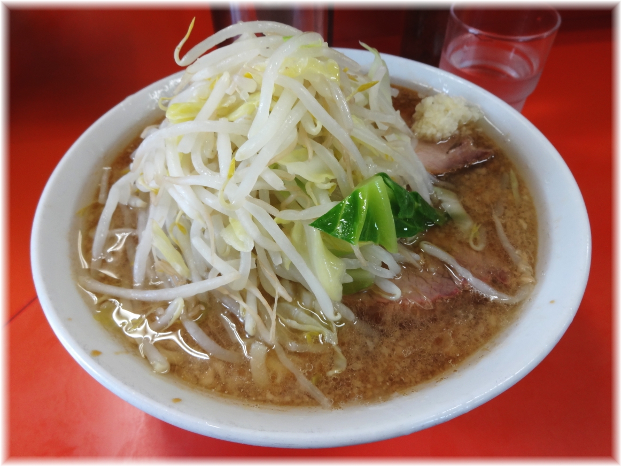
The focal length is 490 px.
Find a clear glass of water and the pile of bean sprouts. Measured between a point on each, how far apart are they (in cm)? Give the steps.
Clear glass of water: pixel (499, 48), depth ≈ 30.5 cm
Pile of bean sprouts: pixel (256, 192), depth ≈ 18.5 cm
Offset across the image ≈ 17.1 cm
Depth offset = 30.5 − 18.5 = 12.0 cm
Straight-line distance = √(offset across the image² + depth offset²) = √(17.1² + 12.0²) = 20.9 cm
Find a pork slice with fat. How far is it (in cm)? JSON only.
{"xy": [450, 154], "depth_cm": 23.9}
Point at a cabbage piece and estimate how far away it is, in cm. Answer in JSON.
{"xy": [379, 214], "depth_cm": 18.0}
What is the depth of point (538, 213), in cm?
21.2
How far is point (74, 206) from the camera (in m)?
0.22
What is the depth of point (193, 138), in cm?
18.4
